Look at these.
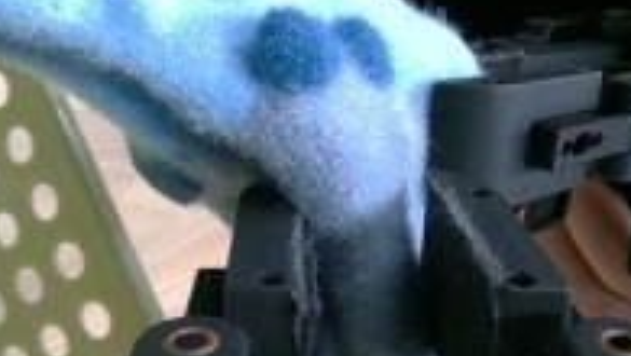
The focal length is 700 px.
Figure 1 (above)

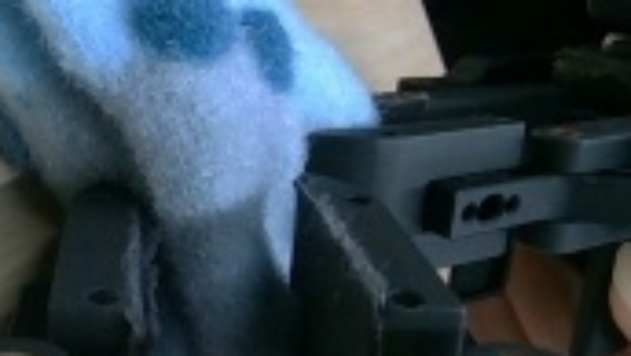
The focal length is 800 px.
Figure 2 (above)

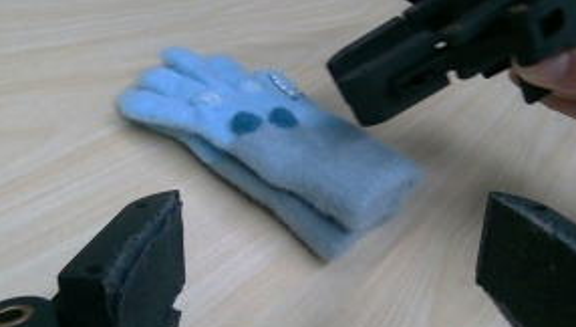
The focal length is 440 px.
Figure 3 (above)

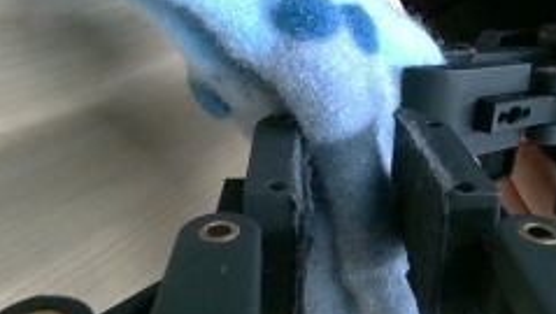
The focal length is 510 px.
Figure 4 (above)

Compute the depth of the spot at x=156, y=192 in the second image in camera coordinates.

8.1cm

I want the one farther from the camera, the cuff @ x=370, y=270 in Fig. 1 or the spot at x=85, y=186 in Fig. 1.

The spot at x=85, y=186 in Fig. 1

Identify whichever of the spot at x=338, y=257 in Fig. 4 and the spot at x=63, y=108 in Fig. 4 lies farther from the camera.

The spot at x=63, y=108 in Fig. 4

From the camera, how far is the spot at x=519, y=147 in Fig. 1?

12.8cm

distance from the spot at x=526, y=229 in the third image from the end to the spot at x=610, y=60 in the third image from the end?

6.3cm

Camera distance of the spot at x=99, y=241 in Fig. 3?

7.4cm

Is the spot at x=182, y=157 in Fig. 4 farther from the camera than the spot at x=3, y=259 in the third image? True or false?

True

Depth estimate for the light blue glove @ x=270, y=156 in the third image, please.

17.8cm

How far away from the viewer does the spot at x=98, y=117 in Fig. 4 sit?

14.6cm

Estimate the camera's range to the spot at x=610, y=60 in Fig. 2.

20.5cm

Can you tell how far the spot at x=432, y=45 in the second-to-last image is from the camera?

16.5cm

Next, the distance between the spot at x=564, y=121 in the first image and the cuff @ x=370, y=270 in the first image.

5.7cm

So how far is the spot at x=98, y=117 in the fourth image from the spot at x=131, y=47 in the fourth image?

3.0cm

